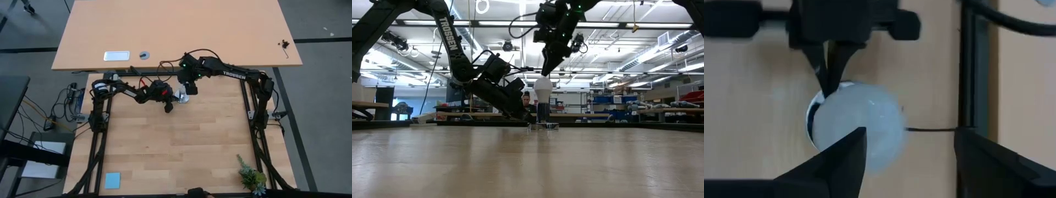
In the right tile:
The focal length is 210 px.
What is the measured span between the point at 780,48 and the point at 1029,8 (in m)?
0.39

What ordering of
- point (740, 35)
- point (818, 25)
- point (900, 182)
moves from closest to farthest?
point (818, 25) < point (740, 35) < point (900, 182)

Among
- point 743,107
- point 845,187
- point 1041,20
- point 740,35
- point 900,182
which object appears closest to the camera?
point 845,187

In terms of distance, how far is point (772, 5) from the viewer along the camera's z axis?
0.24 m

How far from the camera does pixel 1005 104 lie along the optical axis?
1.035 ft

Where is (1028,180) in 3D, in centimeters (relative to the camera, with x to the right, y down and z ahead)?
(4.0, 2.2, 5.5)

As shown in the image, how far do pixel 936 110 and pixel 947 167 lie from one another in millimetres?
81

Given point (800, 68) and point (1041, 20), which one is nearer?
point (800, 68)

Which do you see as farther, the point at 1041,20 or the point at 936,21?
the point at 1041,20

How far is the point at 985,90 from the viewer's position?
31.4 centimetres

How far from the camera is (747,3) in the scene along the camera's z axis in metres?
0.16

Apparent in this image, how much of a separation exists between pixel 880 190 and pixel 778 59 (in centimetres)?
19.9

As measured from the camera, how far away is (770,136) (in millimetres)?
239

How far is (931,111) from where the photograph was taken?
289 millimetres

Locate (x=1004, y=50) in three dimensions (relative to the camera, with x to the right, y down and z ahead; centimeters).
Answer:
(19.6, -7.7, 32.1)

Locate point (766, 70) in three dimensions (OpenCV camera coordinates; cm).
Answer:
(-12.7, -3.3, 24.1)

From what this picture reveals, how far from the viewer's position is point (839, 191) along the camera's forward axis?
0.225ft

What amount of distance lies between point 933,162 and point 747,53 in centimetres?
26.3

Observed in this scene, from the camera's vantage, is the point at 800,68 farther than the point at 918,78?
No

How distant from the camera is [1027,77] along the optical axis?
1.084 ft

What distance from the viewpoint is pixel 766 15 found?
0.556ft

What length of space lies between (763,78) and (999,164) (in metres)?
0.25

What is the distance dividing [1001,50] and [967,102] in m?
0.11
